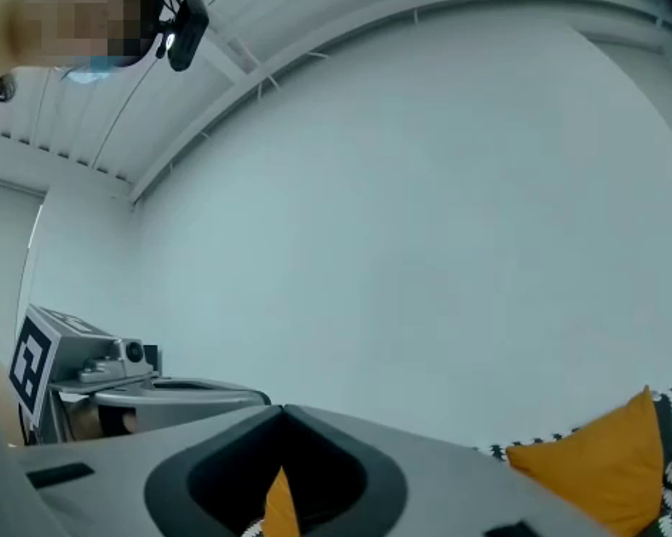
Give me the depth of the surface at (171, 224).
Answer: Around 1368 mm.
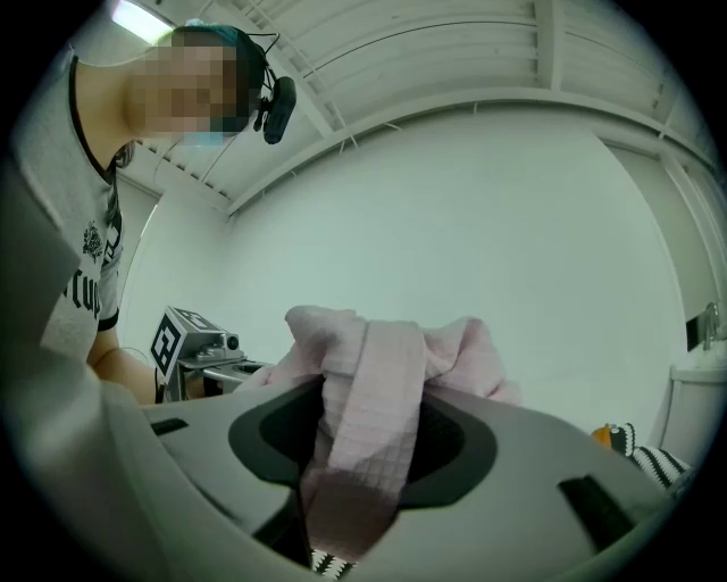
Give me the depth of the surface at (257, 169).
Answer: Around 1502 mm.
